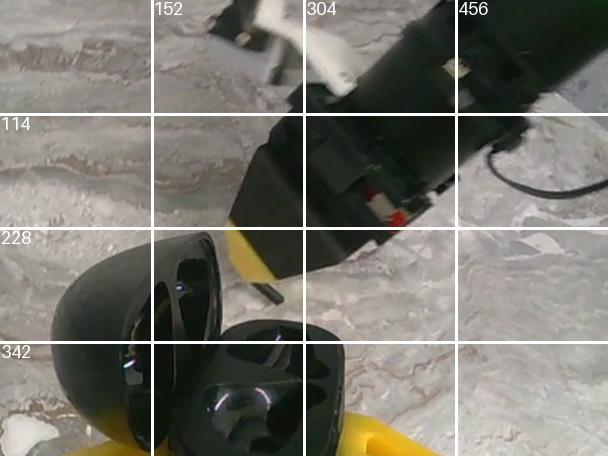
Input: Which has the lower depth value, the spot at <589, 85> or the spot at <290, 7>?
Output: spot at <290, 7>
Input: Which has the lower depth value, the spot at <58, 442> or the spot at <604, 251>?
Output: spot at <58, 442>
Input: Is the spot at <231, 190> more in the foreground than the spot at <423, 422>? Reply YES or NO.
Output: NO
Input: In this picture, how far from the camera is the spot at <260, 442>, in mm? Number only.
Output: 75
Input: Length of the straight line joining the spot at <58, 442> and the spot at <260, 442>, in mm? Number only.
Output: 190
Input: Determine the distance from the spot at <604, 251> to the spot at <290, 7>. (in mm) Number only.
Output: 320
